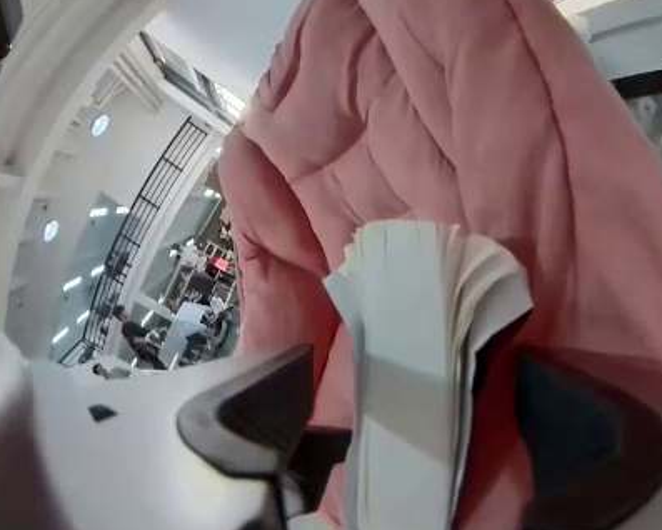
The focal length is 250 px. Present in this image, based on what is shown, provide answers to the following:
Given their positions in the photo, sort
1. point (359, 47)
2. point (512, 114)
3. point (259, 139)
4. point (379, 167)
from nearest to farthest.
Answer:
point (512, 114), point (359, 47), point (379, 167), point (259, 139)

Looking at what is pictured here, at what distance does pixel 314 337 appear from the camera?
1.537ft

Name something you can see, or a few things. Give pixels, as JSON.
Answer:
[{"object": "page block", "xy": [407, 370]}]

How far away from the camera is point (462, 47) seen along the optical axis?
102 millimetres

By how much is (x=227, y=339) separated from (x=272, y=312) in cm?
278.0

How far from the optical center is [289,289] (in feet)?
1.63

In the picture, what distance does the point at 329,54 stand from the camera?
0.28 m

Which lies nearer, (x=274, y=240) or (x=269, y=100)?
(x=269, y=100)

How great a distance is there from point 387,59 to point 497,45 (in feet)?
0.69

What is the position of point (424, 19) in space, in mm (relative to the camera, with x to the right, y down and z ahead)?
(58, -188, 131)

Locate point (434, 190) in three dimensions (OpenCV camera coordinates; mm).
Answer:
(118, -87, 269)

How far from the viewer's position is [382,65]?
0.25m

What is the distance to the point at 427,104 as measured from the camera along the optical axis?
201mm

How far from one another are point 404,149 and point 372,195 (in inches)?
4.18

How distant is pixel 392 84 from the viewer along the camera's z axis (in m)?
0.25

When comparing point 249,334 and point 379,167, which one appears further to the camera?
point 249,334

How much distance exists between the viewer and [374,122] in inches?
12.03

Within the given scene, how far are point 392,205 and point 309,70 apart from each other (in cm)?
24.1
